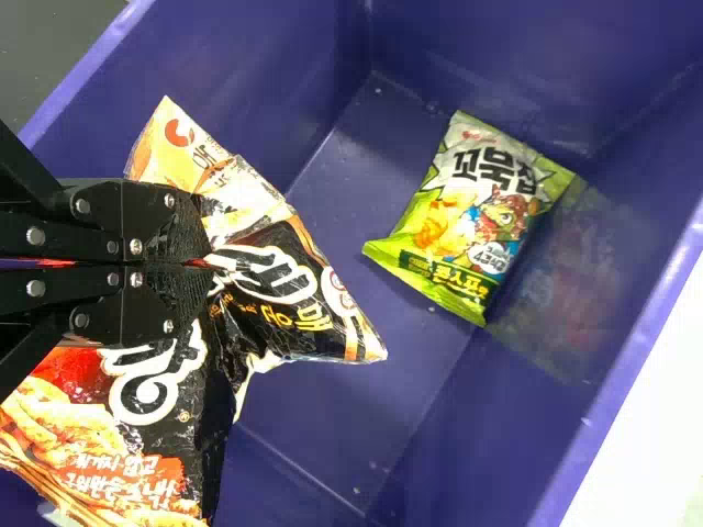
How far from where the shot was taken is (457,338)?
0.378 metres

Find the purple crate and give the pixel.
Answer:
(298, 461)

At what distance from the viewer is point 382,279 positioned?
1.281ft

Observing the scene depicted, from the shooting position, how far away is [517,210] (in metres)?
0.370
